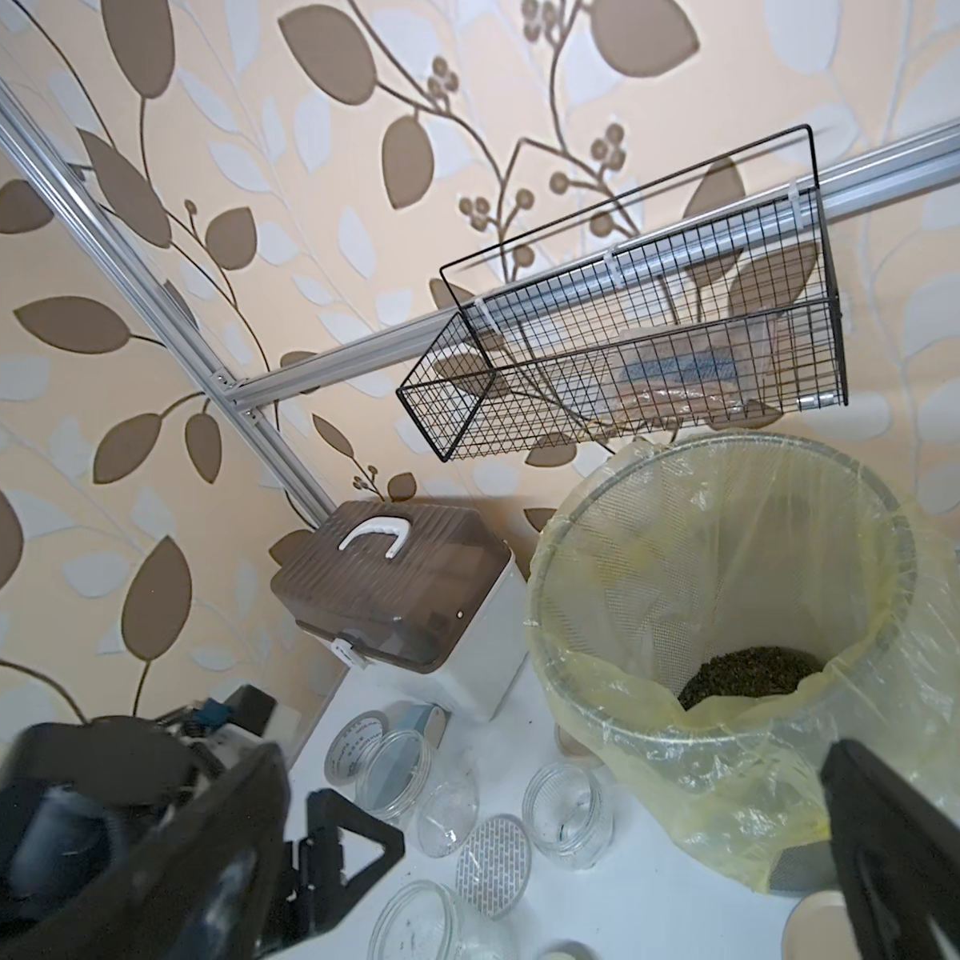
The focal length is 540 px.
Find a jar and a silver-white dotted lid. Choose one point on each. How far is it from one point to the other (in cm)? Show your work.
Jar: pixel (567, 811), depth ≈ 57.6 cm
Silver-white dotted lid: pixel (498, 851), depth ≈ 58.1 cm
Gap in the image plane ≈ 8.6 cm
Depth gap = 58.1 − 57.6 = 0.5 cm
Distance = √(gap in the image plane² + depth gap²) = √(8.6² + 0.5²) = 8.6 cm
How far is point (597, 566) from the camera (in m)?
0.518
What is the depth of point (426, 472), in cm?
83.4
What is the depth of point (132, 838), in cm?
25.4
